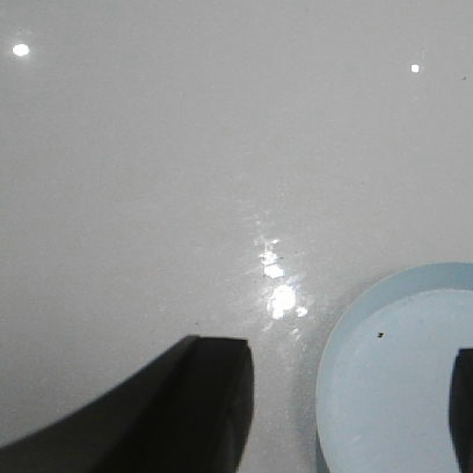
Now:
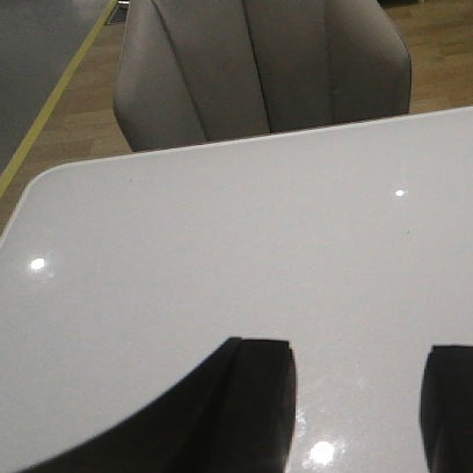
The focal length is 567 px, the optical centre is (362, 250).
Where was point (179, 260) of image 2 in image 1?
[183, 41]
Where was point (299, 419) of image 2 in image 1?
[302, 255]
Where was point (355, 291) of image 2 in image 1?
[389, 128]
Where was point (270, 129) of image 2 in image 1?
out of view
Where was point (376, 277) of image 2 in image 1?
[417, 118]
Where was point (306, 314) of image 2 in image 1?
[328, 141]
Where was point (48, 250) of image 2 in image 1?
out of view
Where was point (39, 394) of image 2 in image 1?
out of view
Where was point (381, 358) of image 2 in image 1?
[408, 210]
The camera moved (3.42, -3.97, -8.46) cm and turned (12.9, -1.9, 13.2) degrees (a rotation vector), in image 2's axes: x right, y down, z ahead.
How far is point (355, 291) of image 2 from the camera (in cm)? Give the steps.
In image 1: (389, 128)
Lens distortion: small
With the camera's turn undone = (389, 128) rotated by (-12.9, 1.9, -13.2) degrees = (393, 251)
Parallax in y = 251 - 291 = -40 px
Pixels from centre = 251 - 250 = 1 px
Depth = (focal length * move down - pixels from centre * move ahead) / parallax = (567 * (-3.97) - 1 * (-8.46)) / (-40) = (-2250.99 - (-8.46)) / (-40) = -2242.53 / (-40) = 56.1 cm
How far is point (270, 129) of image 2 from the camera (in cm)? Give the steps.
In image 1: out of view, so can't triangulate
Depth by eye ≈ 108.7 cm
